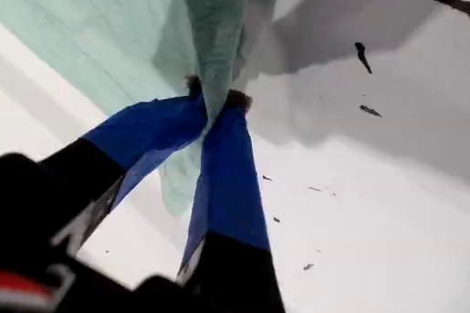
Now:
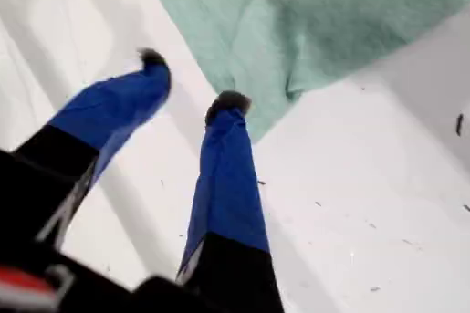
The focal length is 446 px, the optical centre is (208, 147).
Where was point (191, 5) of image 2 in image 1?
out of view
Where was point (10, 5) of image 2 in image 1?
out of view
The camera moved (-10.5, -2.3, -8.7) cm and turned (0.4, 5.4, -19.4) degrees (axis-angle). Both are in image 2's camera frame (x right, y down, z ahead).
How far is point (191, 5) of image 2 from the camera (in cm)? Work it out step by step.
In image 1: out of view, so can't triangulate
Depth by eye ≈ 35.5 cm
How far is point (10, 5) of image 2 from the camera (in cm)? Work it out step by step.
In image 1: out of view, so can't triangulate
Depth by eye ≈ 61.1 cm
